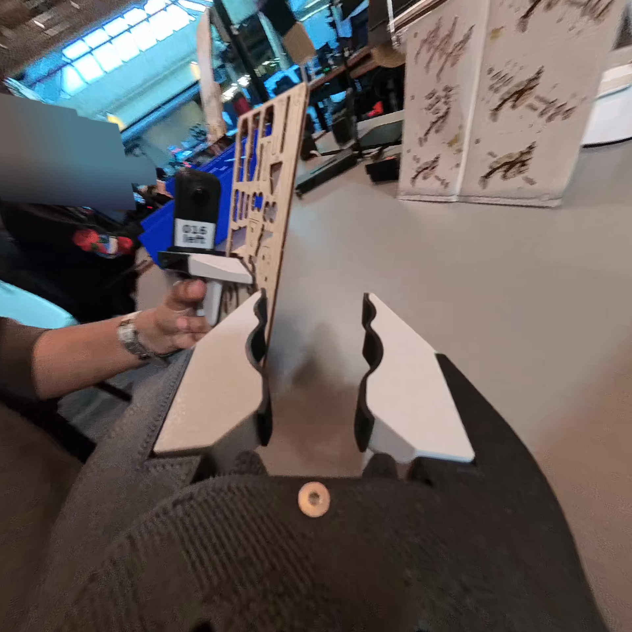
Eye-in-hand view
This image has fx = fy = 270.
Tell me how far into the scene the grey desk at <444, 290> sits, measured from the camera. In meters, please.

0.214m.

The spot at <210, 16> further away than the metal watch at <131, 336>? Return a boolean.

True

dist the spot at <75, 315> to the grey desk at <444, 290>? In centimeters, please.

132.6cm.

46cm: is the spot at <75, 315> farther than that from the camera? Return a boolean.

True

